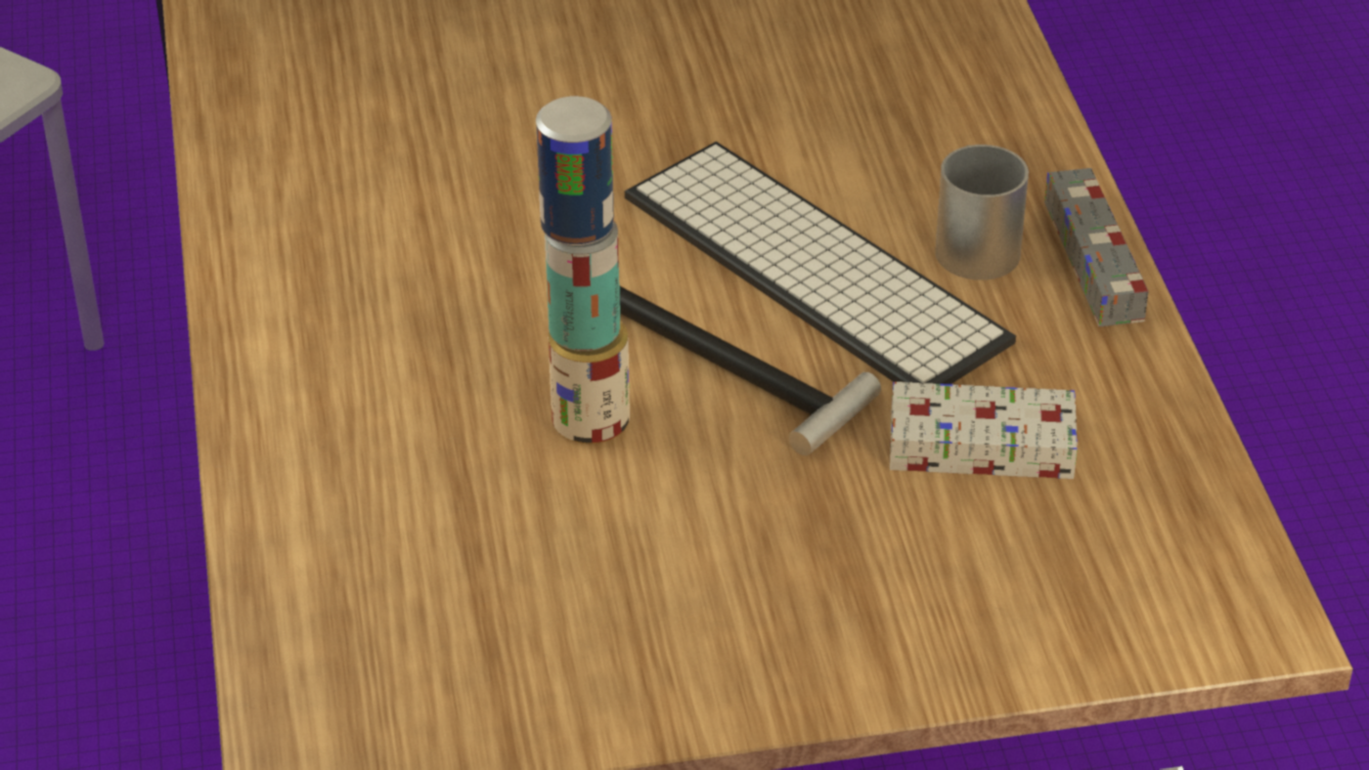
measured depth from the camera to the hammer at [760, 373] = 2.74 metres
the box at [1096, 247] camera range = 2.85 metres
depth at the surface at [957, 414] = 2.67 metres
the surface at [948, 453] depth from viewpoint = 2.65 metres
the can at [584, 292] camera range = 2.58 metres
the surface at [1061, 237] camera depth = 2.92 metres
